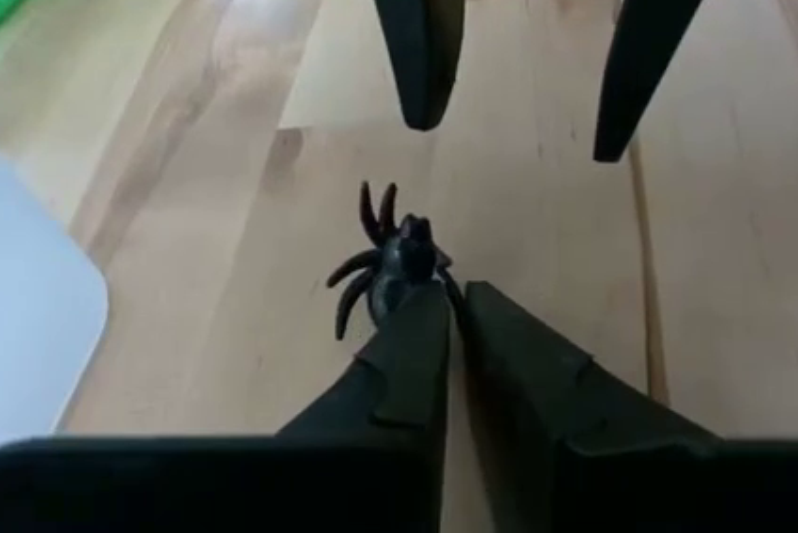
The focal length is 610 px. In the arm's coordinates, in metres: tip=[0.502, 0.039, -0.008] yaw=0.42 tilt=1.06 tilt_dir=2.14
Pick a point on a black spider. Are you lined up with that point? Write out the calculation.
Black spider: at (386, 258)
Where the gripper would land if lowered straight down: (462, 323)
Gap right in the picture ~ -0.012 m
Gap up in the picture ~ 0.010 m
Picture right, in the arm's axes = (cos(yaw), sin(yaw)) = (cos(0.42), sin(0.42)) = (0.913, 0.408)
Picture up, in the arm's axes = (-sin(yaw), cos(yaw)) = (-0.408, 0.913)
Move = gap right * picture right + gap up * picture up = -0.012 * (0.913, 0.408) + 0.010 * (-0.408, 0.913) = (-0.015, 0.004) m
Target = tip + move = (0.502, 0.039) + (-0.015, 0.004) = (0.487, 0.043) m
Distance to move = sqrt((-0.015)**2 + 0.004**2) = 0.016 m
Lined up (within 0.02 m)? 0.016 < 0.02, so yes
